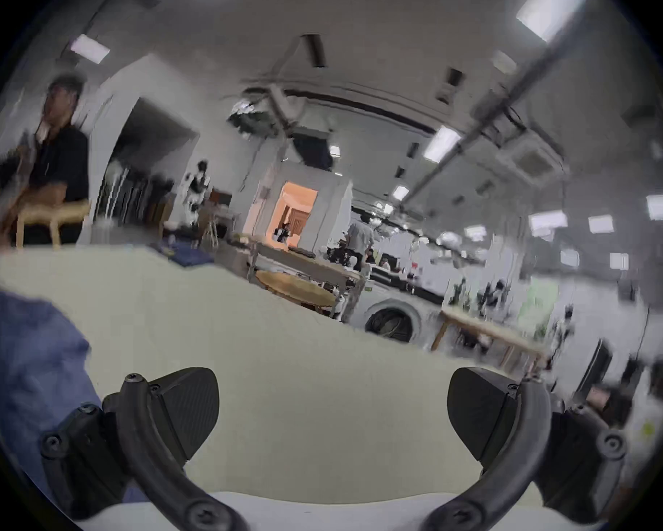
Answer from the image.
The camera sees pixel x=259, y=317 at a depth of 2.0 feet.
When pixel x=265, y=245 and pixel x=152, y=221 are compared by camera distance, the farther is pixel x=152, y=221.
Comparing pixel x=498, y=316 and pixel x=278, y=124, the more distant object is pixel x=278, y=124.
Of pixel x=504, y=276 and pixel x=365, y=278, the camera is closer to pixel x=365, y=278.
The Euclidean distance from pixel x=365, y=278 to pixel x=504, y=276 measures 21.0 feet.
